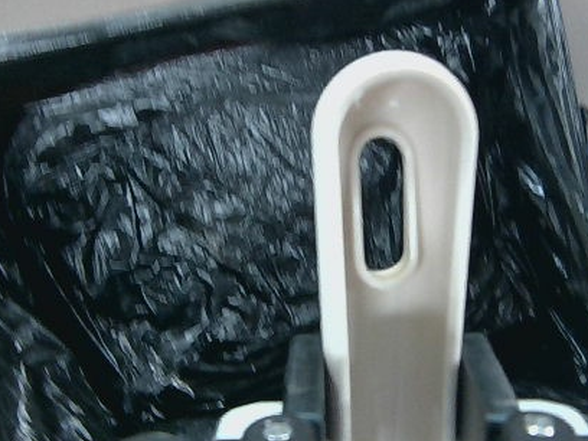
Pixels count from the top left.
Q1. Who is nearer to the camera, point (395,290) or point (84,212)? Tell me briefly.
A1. That would be point (395,290).

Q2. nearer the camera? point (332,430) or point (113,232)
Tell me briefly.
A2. I'd say point (332,430).

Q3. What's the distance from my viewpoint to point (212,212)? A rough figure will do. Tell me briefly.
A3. The depth is 401 millimetres.

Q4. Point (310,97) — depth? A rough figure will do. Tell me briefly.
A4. Around 394 millimetres.

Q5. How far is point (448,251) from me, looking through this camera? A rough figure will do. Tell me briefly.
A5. Maybe 140 millimetres.

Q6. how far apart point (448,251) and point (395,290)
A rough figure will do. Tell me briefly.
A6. roughly 16 millimetres

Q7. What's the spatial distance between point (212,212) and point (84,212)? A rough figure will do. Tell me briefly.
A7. About 72 millimetres, straight-line.

